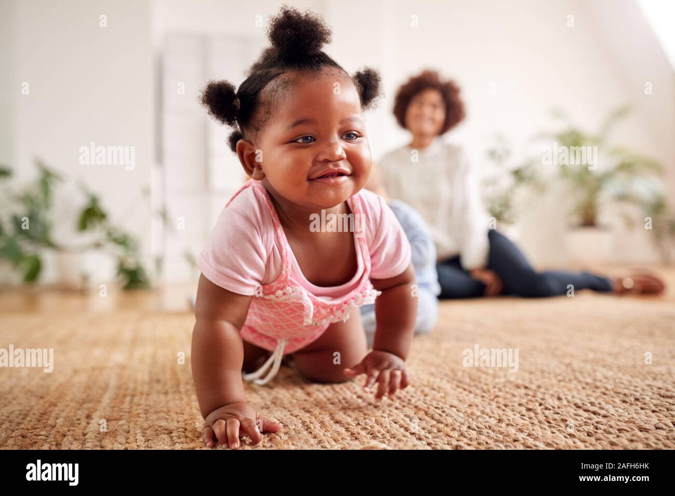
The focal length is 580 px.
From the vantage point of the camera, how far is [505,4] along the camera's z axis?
4.29 m

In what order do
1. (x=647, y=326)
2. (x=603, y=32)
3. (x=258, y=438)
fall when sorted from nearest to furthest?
(x=258, y=438), (x=647, y=326), (x=603, y=32)

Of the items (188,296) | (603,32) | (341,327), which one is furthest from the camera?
(603,32)

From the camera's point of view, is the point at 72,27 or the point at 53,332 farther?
the point at 72,27

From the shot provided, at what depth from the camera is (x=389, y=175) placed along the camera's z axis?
2367 millimetres

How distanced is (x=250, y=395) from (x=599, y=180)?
12.1 feet

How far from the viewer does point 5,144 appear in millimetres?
3512

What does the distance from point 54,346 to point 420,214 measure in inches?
58.1

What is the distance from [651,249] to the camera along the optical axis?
4.36 m

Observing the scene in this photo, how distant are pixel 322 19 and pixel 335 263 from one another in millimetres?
359

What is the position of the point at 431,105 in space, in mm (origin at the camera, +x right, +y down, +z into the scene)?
(390, -590, 2381)

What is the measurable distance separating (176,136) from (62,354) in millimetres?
1058

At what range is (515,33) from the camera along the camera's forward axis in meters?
4.30

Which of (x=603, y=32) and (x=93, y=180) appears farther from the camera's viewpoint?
(x=603, y=32)

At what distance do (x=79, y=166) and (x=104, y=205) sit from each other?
11.1 inches

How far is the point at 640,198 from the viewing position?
4.01 metres

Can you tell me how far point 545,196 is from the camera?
4355 mm

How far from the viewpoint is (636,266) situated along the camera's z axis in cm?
407

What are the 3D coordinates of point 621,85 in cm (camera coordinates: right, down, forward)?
(219, -125, 444)

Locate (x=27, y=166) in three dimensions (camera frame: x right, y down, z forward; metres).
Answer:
(-1.88, -0.49, 3.49)

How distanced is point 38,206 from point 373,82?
9.75 feet

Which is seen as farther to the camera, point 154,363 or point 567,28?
point 567,28

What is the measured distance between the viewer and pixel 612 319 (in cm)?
165
